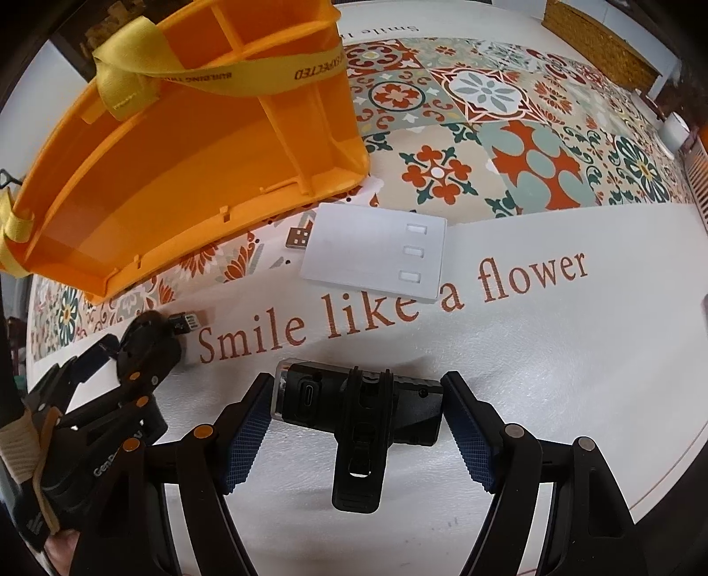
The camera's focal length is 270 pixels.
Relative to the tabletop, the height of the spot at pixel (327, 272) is 0.6 inches.
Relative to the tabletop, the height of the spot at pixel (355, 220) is 0.7 inches.
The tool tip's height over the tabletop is 0.7 inches.
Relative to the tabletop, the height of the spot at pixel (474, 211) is 0.0 inches.
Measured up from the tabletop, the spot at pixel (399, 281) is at 0.6 inches.
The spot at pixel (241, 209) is 0.7 inches above the tabletop.
